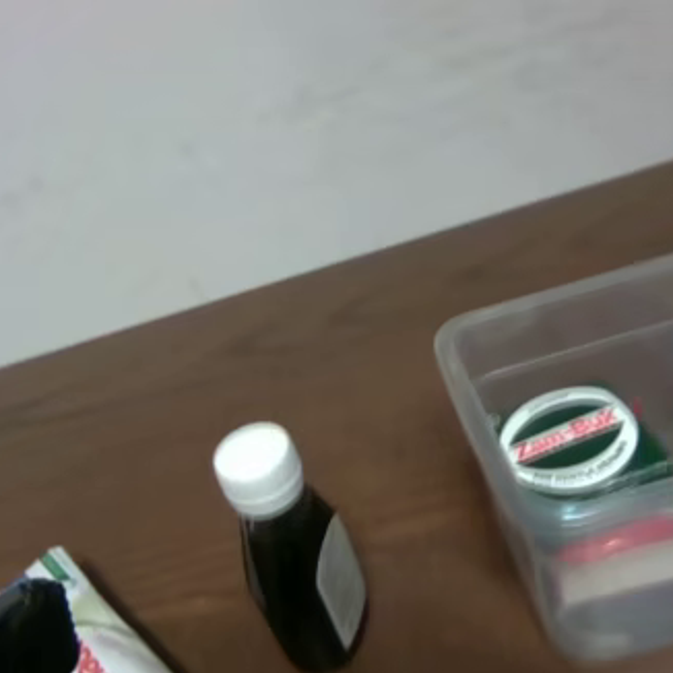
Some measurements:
If you cropped rows off the top of the photo one at a time, which of the bottle near 302,566 or the white cap near 257,461 would disappear first? Answer in JSON.
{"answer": "the white cap"}
Were the photo printed and hung upside down on a wall, which of the white cap near 257,461 or the bottle near 302,566 would be seen nearer the ceiling? Answer in JSON.
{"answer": "the bottle"}
